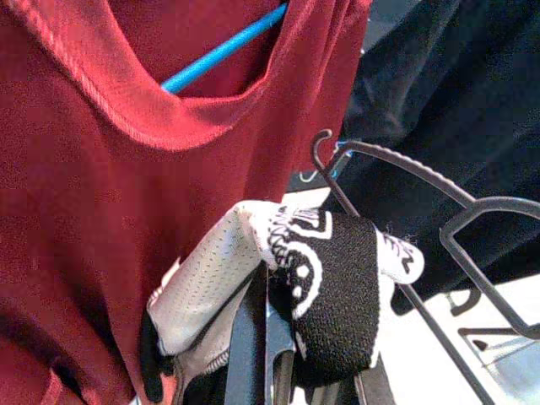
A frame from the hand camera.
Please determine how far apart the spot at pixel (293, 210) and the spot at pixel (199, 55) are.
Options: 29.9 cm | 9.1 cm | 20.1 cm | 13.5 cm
13.5 cm
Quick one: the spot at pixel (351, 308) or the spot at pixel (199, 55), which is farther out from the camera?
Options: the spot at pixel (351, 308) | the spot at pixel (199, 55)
the spot at pixel (199, 55)
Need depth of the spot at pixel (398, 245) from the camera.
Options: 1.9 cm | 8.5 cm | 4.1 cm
8.5 cm
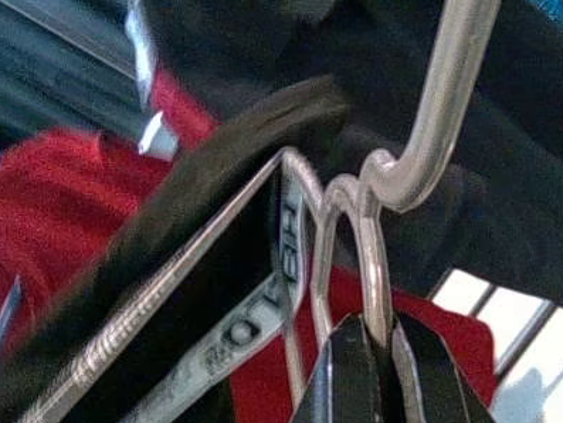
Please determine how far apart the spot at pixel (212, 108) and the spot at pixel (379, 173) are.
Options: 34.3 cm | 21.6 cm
34.3 cm
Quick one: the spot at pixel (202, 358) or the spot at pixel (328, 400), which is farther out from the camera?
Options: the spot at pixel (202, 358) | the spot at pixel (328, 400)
the spot at pixel (202, 358)
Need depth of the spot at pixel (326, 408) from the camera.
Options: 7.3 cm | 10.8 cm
7.3 cm
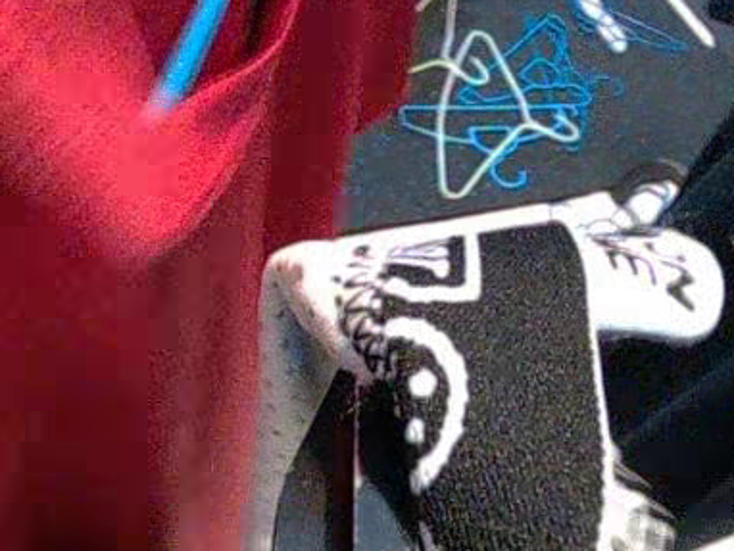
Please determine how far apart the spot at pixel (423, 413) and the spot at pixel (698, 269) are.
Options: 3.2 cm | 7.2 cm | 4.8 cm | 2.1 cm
4.8 cm
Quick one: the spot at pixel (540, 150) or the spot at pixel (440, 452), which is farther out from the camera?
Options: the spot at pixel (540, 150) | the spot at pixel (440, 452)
the spot at pixel (540, 150)
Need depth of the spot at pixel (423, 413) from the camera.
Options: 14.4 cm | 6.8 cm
6.8 cm
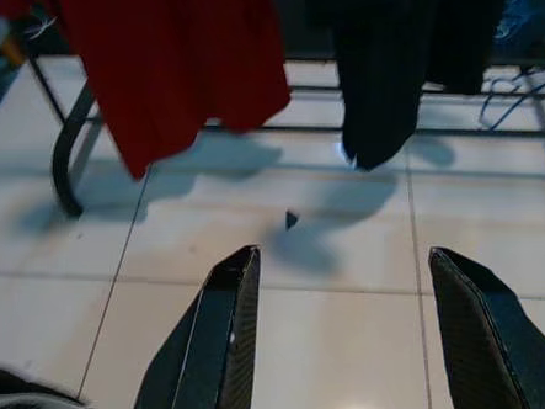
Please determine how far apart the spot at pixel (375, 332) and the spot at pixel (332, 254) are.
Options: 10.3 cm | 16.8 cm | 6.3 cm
16.8 cm
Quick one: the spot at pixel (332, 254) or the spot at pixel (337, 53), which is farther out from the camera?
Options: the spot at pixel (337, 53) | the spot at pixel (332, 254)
the spot at pixel (332, 254)
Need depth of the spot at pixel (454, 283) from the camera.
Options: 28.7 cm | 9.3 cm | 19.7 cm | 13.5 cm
9.3 cm
